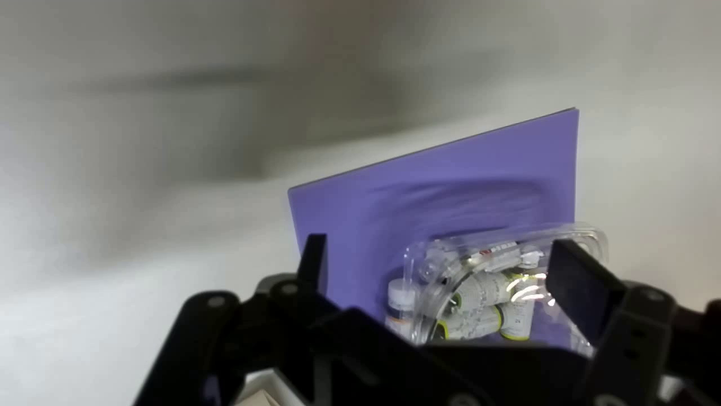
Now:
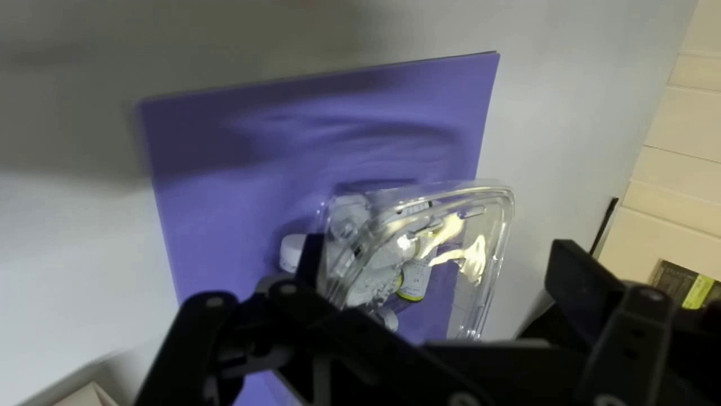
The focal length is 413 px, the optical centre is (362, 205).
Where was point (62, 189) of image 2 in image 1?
[245, 248]
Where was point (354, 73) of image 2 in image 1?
[439, 147]
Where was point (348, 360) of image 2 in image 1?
on the gripper
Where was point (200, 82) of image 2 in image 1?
[326, 170]
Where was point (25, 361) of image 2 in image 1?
hidden
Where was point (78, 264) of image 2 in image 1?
hidden
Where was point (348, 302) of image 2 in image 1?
[445, 339]
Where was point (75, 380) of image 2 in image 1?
[248, 385]
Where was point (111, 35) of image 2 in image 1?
[273, 149]
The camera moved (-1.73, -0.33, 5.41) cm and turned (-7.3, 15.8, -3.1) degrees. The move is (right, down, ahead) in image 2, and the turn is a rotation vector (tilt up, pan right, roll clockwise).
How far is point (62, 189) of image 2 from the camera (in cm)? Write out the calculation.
Match in image 1: (245, 248)
Lens distortion: small
Corrected for the turn = (245, 248) rotated by (7.3, -15.8, 3.1) degrees = (108, 186)
Shift in x = 108 − 62 = 46 px
Pixels from centre = 108 − 362 = -254 px
Depth = (focal length × move right − pixels from centre × move ahead) / shift = (413 × (-1.73) − (-254) × 5.41) / 46 = (-714.49 − (-1374.14)) / 46 = 659.65 / 46 = 14.3 cm
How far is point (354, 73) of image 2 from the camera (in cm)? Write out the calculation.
Match in image 1: (439, 147)
Lens distortion: small
Corrected for the turn = (439, 147) rotated by (7.3, -15.8, 3.1) degrees = (329, 94)
Shift in x = 329 − 354 = -25 px
Pixels from centre = 329 − 362 = -33 px
Depth = (focal length × move right − pixels from centre × move ahead) / shift = (413 × (-1.73) − (-33) × 5.41) / (-25) = (-714.49 − (-178.53)) / (-25) = -535.96 / (-25) = 21.4 cm
